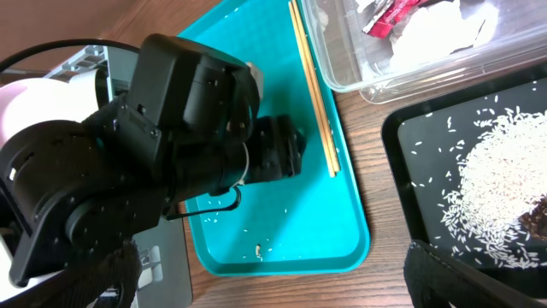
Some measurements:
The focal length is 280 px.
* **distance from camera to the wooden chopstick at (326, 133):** 35.5 cm
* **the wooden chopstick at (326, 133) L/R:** right
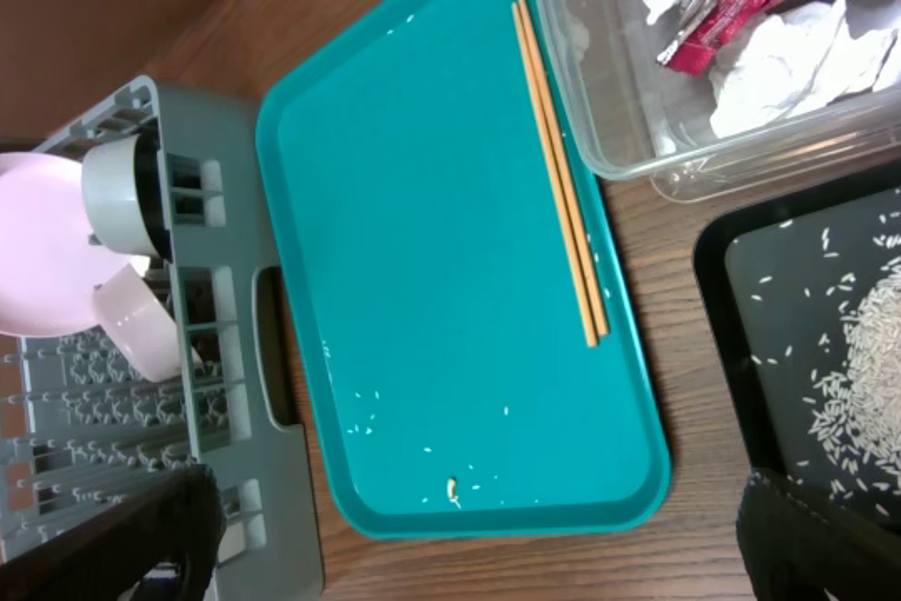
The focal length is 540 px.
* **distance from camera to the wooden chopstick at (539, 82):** 36.3 cm
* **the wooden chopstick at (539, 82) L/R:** right
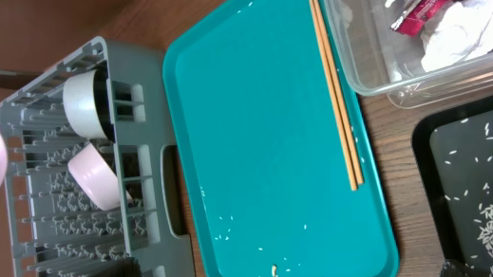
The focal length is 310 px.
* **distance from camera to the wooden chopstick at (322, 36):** 36.4 cm
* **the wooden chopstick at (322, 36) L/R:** right
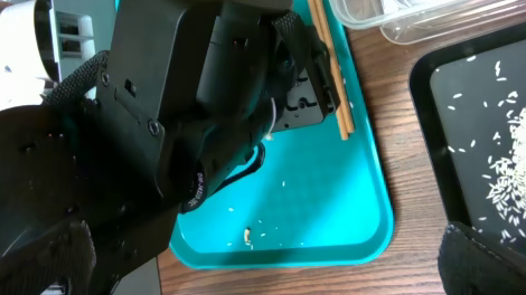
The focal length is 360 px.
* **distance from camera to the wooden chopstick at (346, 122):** 34.6 cm
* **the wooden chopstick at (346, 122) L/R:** right
